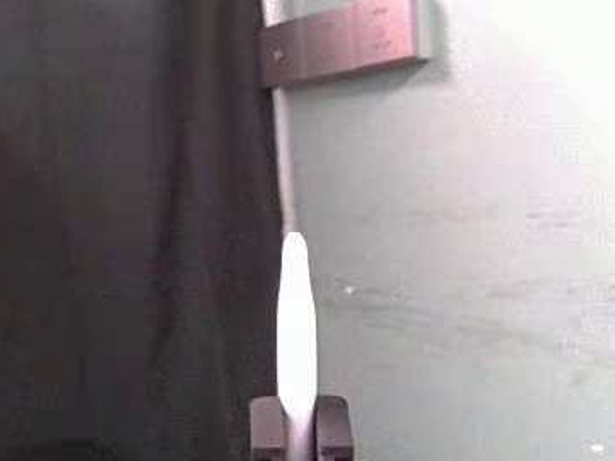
[request] distance from camera to the spot at pixel <347, 210>? Measure in cm.
[reply] around 96.1 centimeters
[request] Work out how far the spot at pixel <588, 70> is from the camera's viewpoint. Measure in cm.
[reply] around 72.2 centimeters
[request] What is the distance between the spot at pixel <347, 210> and the spot at pixel <486, 248>, measured point to point? Measure in cm.
[reply] around 21.2 centimeters
[request] The spot at pixel <503, 113> closer than 50 centimeters to the lens? Return a boolean.
[reply] false
[request] Find the depth of the spot at pixel <470, 31>. Measure in cm.
[reply] around 80.2 centimeters
[request] The spot at pixel <486, 248> is how far from the camera? Measure in cm.
[reply] around 82.6 centimeters
[request] Roughly how much farther back than the spot at pixel <610, 236> is the spot at pixel <222, 16>? Measure in cm.
[reply] around 24.1 centimeters
